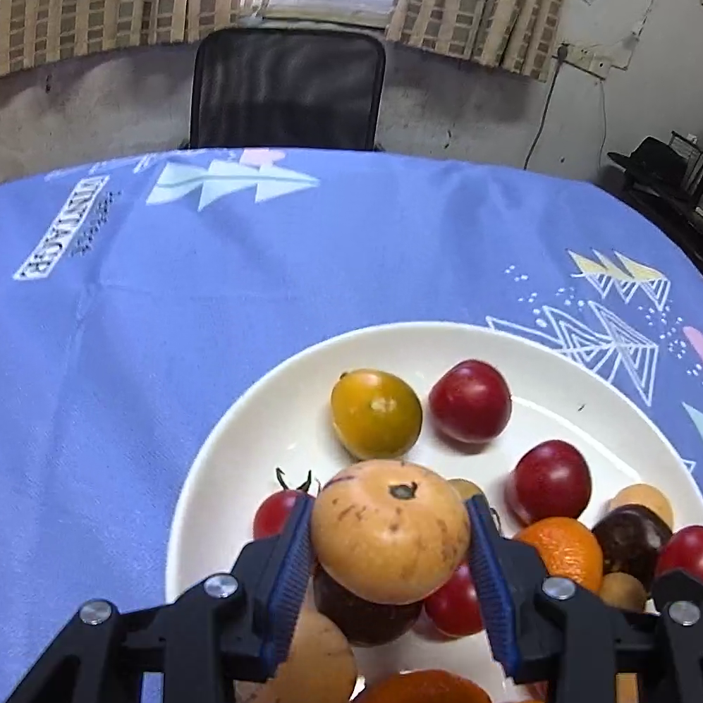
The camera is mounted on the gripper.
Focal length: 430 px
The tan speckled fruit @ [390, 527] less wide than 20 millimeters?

No

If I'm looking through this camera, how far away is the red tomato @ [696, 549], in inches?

About 4 inches

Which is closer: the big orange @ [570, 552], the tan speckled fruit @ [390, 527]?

The tan speckled fruit

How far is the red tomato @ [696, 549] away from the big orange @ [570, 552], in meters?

About 0.05 meters

